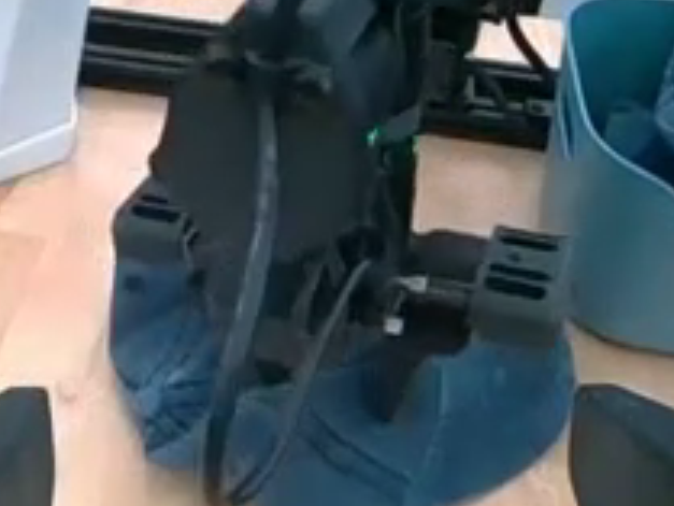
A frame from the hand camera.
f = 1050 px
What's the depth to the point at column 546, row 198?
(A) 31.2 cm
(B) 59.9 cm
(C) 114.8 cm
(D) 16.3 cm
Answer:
(B) 59.9 cm
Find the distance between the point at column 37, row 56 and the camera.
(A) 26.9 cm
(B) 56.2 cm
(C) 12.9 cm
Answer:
(B) 56.2 cm
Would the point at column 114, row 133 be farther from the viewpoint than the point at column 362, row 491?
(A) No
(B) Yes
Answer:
(B) Yes
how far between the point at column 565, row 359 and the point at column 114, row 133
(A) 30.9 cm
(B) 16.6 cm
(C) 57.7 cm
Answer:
(A) 30.9 cm
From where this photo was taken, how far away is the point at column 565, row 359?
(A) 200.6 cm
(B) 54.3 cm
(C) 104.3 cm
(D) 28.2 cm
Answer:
(B) 54.3 cm
